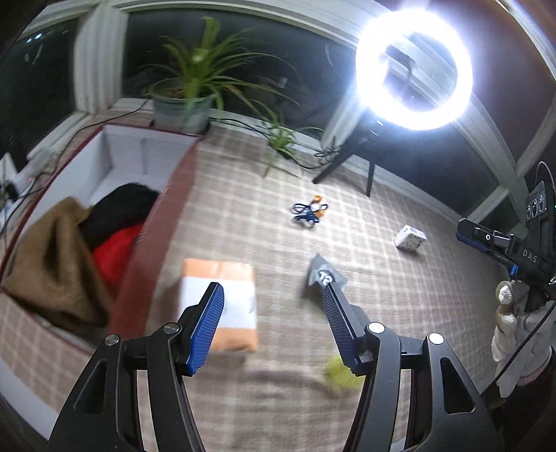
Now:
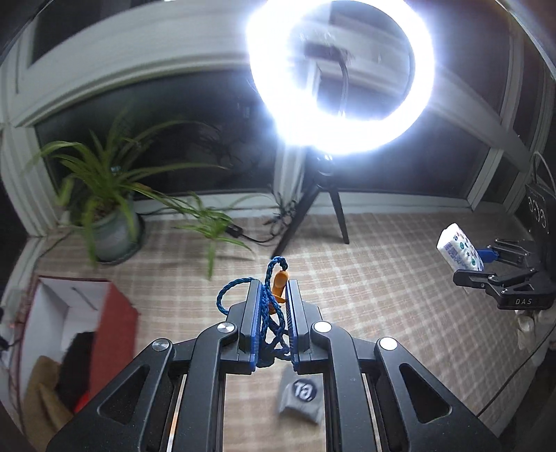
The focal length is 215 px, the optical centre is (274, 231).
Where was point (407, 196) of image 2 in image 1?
[418, 189]
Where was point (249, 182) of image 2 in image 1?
[305, 124]
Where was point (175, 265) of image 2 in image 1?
[233, 159]
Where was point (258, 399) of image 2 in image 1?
[289, 276]
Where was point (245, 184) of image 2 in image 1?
[302, 125]
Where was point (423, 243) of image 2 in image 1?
[422, 225]
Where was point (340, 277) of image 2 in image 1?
[360, 214]
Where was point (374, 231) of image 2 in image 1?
[388, 199]
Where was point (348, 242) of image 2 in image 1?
[369, 195]
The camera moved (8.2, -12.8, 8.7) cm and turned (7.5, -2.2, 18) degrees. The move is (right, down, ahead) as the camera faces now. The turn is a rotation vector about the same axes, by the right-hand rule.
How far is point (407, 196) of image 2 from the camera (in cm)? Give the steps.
In image 1: (418, 189)
Lens distortion: too large to triangulate
Depth: about 60.0 cm
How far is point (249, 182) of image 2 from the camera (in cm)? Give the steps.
In image 1: (305, 124)
Lens distortion: too large to triangulate
Depth: about 49.3 cm
